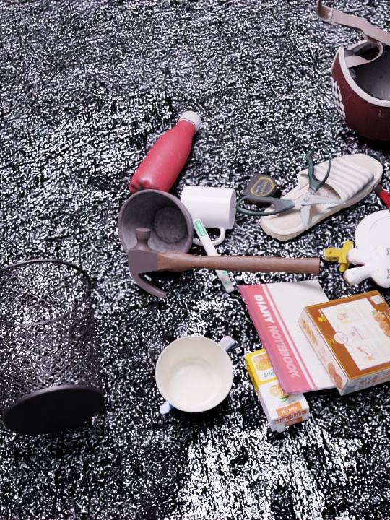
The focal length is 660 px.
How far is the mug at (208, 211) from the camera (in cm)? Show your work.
Edges: (214, 187), (214, 245)
Actual span across the view: about 10.7 cm
Apparent span = 245 - 187 = 58 px
Distance from the camera = focal length * actual span / apparent span = 660 * 10.7 / 58 = 121.8 cm
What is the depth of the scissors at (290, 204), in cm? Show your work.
Edges: (248, 215), (330, 159)
Actual span across the view: about 18.3 cm
Apparent span = sqrt((330 - 248)^2 + (215 - 159)^2) = 99 px
Distance from the camera = focal length * actual span / apparent span = 660 * 18.3 / 99 = 122.0 cm
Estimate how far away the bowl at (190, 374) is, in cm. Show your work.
Edges: (155, 374), (233, 374)
Actual span across the view: about 11.9 cm
Apparent span = 233 - 155 = 78 px
Distance from the camera = focal length * actual span / apparent span = 660 * 11.9 / 78 = 100.7 cm
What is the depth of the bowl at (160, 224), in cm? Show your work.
Edges: (117, 222), (192, 222)
Actual span across the view: about 13.4 cm
Apparent span = 192 - 117 = 75 px
Distance from the camera = focal length * actual span / apparent span = 660 * 13.4 / 75 = 117.9 cm
